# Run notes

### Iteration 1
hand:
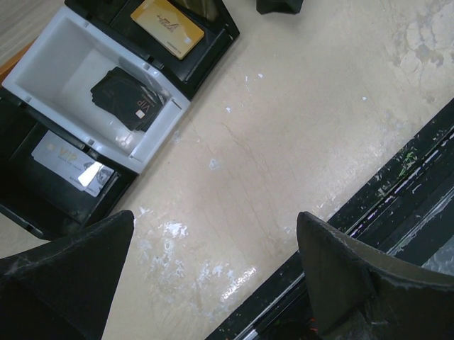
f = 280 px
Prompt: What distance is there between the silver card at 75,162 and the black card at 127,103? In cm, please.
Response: Best guess: 11.2 cm.

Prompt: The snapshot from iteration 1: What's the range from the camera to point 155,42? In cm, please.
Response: 40.4 cm from the camera.


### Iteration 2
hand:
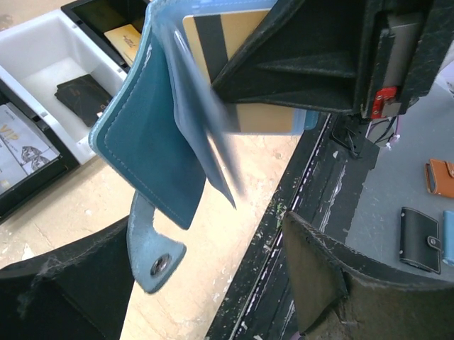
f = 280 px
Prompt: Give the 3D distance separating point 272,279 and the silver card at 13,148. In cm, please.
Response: ~41.0 cm

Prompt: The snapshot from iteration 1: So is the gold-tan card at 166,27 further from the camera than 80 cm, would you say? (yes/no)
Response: no

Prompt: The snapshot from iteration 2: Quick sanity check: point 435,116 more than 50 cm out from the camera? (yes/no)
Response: yes

